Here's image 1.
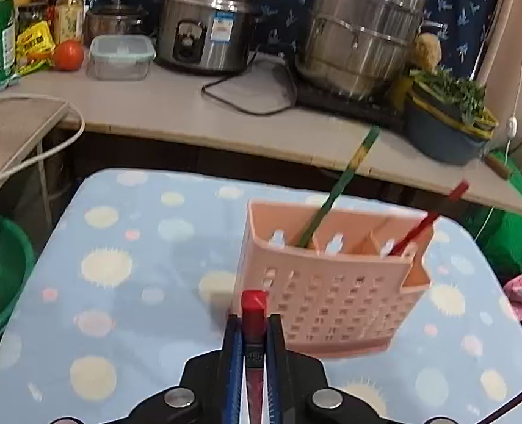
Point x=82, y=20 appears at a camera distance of 85.3 centimetres.
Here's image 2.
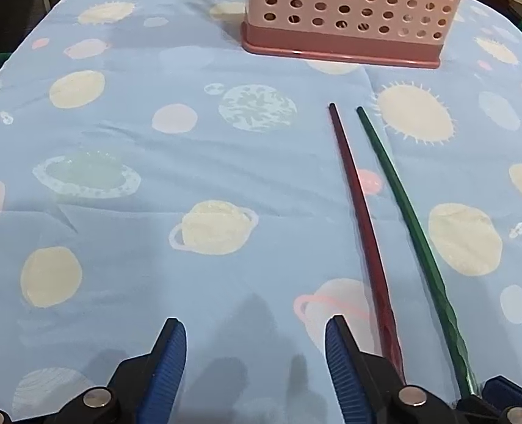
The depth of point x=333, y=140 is 23.5 centimetres.
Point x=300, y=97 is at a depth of 25.8 centimetres.
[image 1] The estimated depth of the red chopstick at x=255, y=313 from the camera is 11.7 centimetres.
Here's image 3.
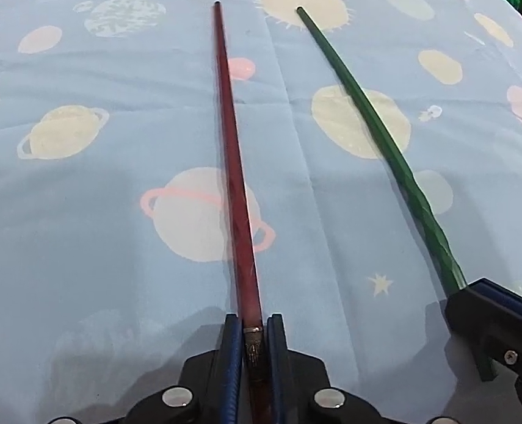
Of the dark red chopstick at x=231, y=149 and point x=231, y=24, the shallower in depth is the dark red chopstick at x=231, y=149.
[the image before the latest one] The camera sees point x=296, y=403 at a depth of 14.4 centimetres.
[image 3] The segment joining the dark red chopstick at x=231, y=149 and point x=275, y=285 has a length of 6.2 centimetres.
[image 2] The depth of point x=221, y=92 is 25.5 centimetres.
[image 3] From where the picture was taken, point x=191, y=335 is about 12.2 centimetres away.
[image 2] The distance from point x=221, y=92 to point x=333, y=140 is 8.7 centimetres.
